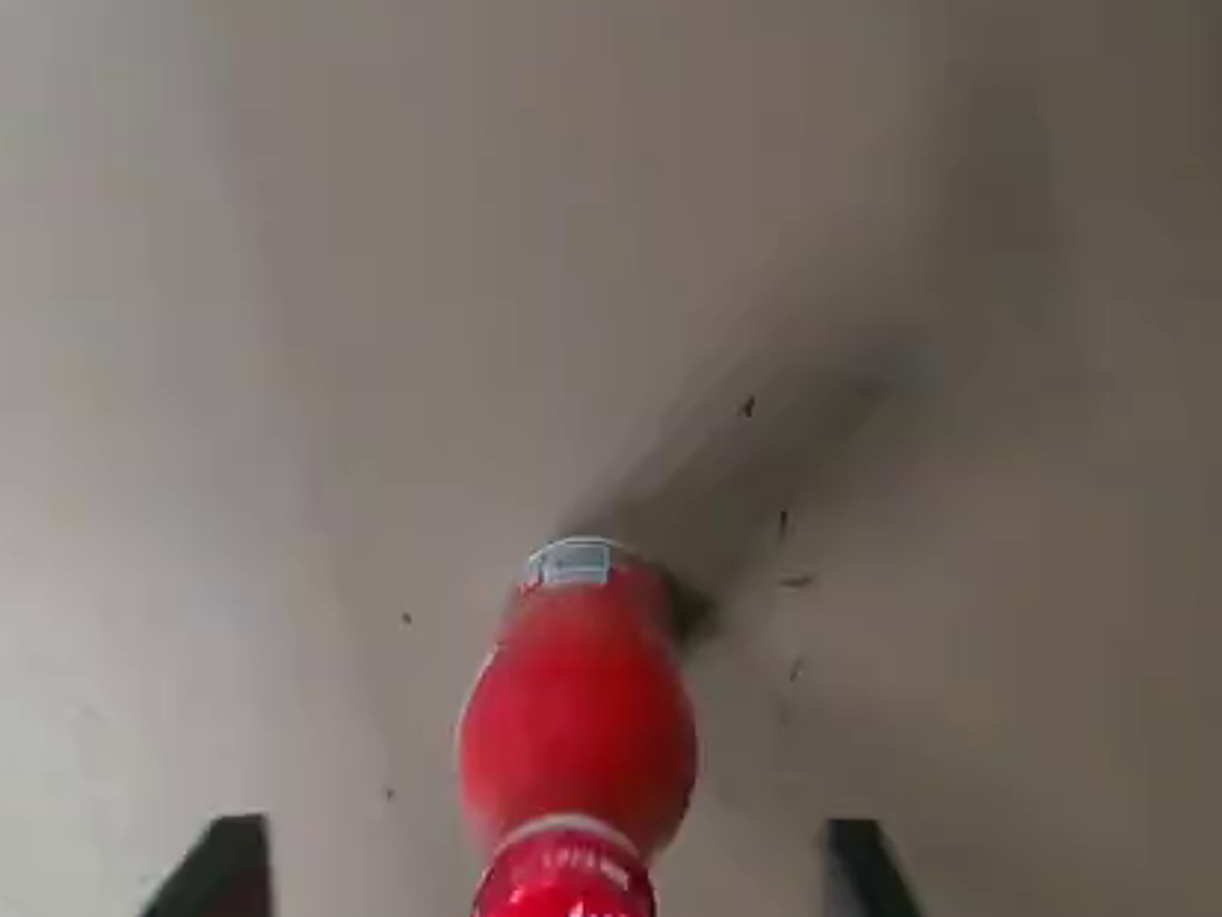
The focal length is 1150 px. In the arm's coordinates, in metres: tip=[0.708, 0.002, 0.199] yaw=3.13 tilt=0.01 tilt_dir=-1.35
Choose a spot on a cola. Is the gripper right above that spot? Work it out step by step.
Cola: at (575, 785)
Going straight down, the gripper lands at: (576, 683)
Error right in the image ~ 0.001 m
Error up in the image ~ -0.011 m
Image right, in the arm's axes = (cos(yaw), sin(yaw)) = (cos(3.13), sin(3.13)) = (-1.000, 0.012)
Image up, in the arm's axes = (-sin(yaw), cos(yaw)) = (-0.012, -1.000)
Move = error right * image right + error up * image up = 0.001 * (-1.000, 0.012) + (-0.011) * (-0.012, -1.000) = (-0.001, 0.011) m
New position = tip + move = (0.708, 0.002) + (-0.001, 0.011) = (0.707, 0.013) m
Distance to move = sqrt((-0.001)**2 + 0.011**2) = 0.011 m
Lined up (within 0.02 m)? 0.011 < 0.02, so yes
